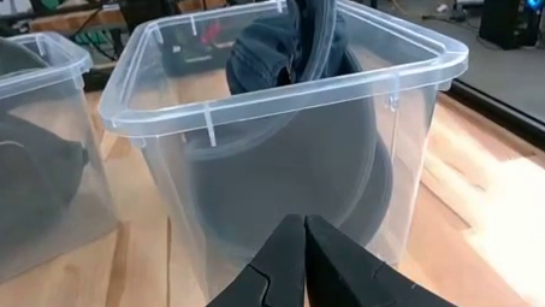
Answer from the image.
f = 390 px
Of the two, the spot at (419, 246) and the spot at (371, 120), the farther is the spot at (419, 246).
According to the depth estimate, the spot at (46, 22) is 1577 mm from the camera.
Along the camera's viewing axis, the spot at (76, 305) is 273 mm out.
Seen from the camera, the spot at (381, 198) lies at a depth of 238 mm.
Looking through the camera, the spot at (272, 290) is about 64 mm away.
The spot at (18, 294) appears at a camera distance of 288 mm.
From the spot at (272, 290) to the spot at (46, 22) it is 1845 mm.
